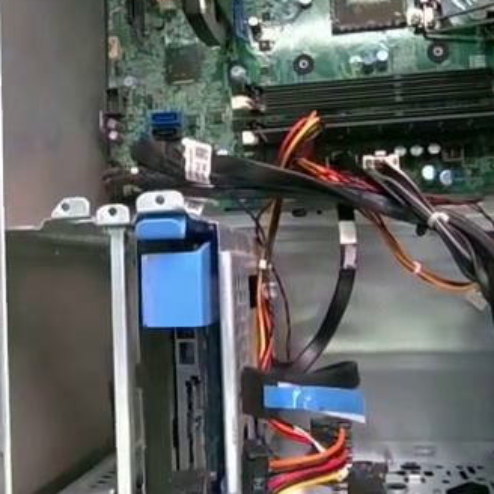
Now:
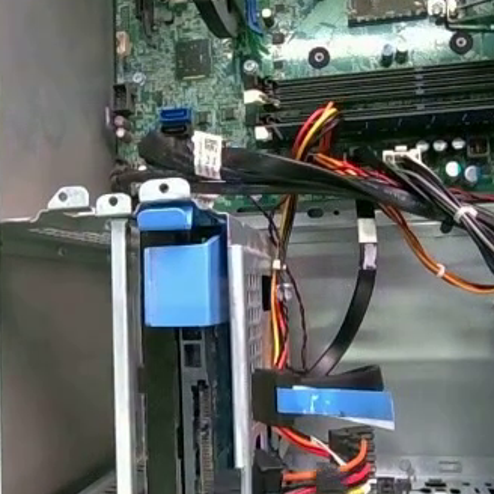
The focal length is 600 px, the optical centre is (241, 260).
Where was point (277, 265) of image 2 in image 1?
[263, 265]
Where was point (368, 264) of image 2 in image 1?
[348, 263]
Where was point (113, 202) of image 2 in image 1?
[112, 212]
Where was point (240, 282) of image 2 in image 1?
[229, 285]
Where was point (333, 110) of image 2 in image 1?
[316, 119]
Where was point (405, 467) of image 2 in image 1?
[383, 451]
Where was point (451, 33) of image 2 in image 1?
[428, 43]
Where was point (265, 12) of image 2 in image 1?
[252, 20]
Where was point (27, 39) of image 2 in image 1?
[26, 51]
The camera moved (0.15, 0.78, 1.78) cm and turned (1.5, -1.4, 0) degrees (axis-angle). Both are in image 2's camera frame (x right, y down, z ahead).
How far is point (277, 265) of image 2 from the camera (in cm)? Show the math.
Same point in image 1: (263, 265)
Lens distortion: small
Without the rotation = (263, 265) rotated by (-1.5, 1.4, 0) degrees = (278, 281)
Disparity in y = 281 - 265 = 16 px
Pixels from centre = 281 - 260 = 21 px
Depth = (focal length · move down - pixels from centre · move ahead) / disparity = (600 · 0.78 - 21 · 1.78) / 16 = (468 - 37.38) / 16 = 430.62 / 16 = 26.9 cm
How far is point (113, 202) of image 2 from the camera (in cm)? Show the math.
Same point in image 1: (112, 212)
Lens distortion: small
Without the rotation = (112, 212) rotated by (-1.5, 1.4, 0) degrees = (127, 228)
Disparity in y = 228 - 202 = 26 px
Pixels from centre = 228 - 260 = -32 px
Depth = (focal length · move down - pixels from centre · move ahead) / disparity = (600 · 0.78 - (-32) · 1.78) / 26 = (468 - (-56.96)) / 26 = 524.96 / 26 = 20.2 cm
